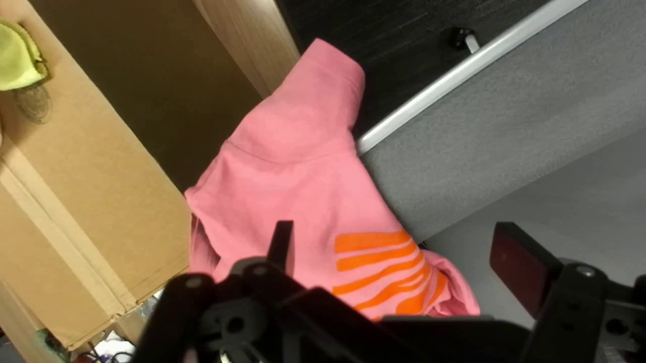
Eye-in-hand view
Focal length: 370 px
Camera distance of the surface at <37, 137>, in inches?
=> Somewhere near 15.3 inches.
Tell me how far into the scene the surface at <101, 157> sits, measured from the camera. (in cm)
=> Approximately 37.1 centimeters.
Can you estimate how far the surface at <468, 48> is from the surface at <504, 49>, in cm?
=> Just about 102.6 centimeters.
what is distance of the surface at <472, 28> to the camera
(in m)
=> The surface at <472, 28> sits about 1.126 meters away.
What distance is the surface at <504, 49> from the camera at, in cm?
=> Roughly 16.1 centimeters from the viewpoint.
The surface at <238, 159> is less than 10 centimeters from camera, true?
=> Nope.
